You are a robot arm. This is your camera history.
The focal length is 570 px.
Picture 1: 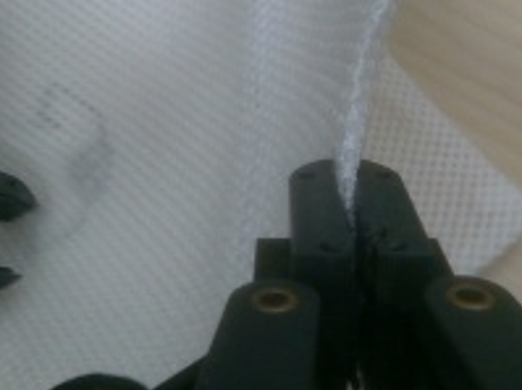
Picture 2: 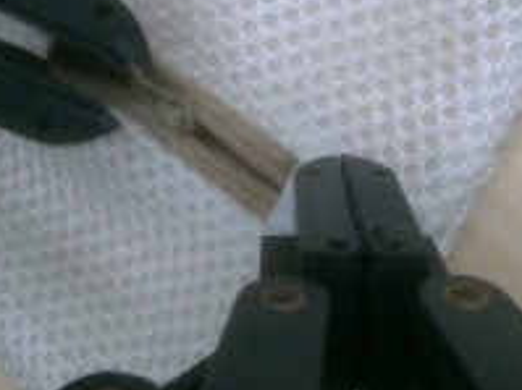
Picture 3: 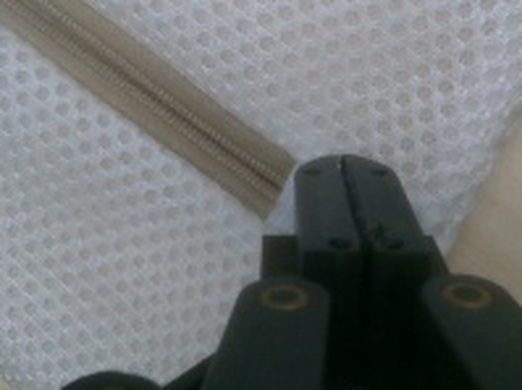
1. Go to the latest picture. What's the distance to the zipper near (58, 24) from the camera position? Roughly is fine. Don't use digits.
Five inches
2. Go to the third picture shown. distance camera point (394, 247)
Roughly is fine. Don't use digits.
Three inches
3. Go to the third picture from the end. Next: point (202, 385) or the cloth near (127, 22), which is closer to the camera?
Point (202, 385)
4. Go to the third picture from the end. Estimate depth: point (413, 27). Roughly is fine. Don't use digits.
Nine inches
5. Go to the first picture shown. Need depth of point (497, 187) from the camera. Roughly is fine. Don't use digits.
Eight inches
